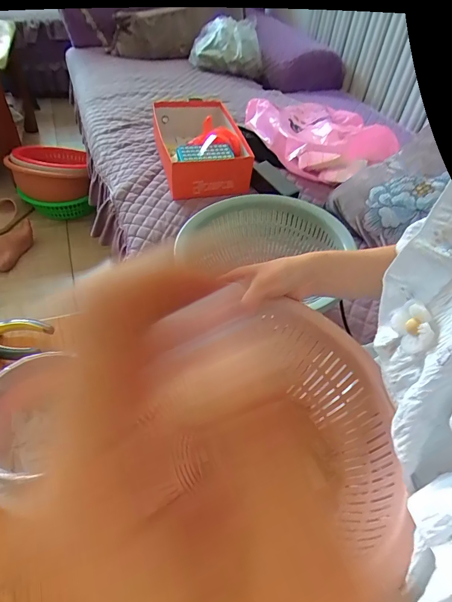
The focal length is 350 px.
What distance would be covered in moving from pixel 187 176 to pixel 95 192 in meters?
0.393

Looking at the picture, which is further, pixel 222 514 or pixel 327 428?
pixel 327 428

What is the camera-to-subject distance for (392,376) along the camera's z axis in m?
0.286

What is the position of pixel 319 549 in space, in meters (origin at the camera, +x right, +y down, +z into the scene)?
(0.085, 0.228, 0.325)

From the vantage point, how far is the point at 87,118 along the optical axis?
111.0 cm

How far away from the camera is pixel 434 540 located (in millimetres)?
213

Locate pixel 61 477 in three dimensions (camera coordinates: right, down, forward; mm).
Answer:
(-163, 175, 351)

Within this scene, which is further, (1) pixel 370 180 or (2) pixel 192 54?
(2) pixel 192 54

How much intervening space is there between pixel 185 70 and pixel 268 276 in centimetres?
119.8

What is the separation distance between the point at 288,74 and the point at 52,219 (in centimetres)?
105.6

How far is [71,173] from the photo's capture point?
1.265 meters

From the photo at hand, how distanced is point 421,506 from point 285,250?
507 millimetres

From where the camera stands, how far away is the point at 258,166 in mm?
891

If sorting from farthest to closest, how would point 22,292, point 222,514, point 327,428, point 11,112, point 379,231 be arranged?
point 11,112
point 22,292
point 379,231
point 327,428
point 222,514

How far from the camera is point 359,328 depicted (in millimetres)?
607

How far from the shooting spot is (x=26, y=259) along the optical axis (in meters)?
1.287

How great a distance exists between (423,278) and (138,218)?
648mm

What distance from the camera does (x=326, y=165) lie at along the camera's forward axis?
34.75 inches

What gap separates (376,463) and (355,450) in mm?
29

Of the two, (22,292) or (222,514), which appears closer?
(222,514)

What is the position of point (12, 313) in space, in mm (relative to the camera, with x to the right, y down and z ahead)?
(-682, 39, 1130)

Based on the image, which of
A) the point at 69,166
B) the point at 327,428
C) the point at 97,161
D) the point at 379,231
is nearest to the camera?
the point at 327,428

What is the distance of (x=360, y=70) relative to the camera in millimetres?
1314
